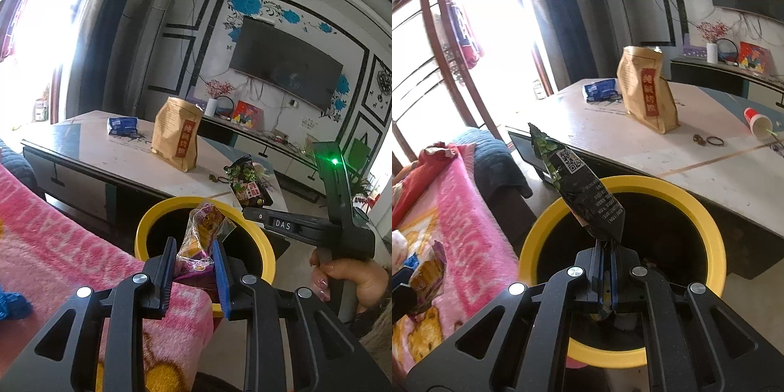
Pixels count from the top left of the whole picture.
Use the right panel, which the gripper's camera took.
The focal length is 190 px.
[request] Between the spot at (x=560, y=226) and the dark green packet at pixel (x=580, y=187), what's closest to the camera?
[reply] the dark green packet at pixel (x=580, y=187)
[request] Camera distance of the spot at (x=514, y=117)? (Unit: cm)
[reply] 100.0 centimetres
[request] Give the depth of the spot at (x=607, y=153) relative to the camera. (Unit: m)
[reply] 0.493 metres
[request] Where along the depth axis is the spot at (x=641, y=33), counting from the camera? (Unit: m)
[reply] 1.423 metres
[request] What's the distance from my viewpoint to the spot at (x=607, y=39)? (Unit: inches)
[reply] 56.3 inches
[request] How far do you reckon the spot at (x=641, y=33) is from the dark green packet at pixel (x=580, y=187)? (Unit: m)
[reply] 2.318 metres
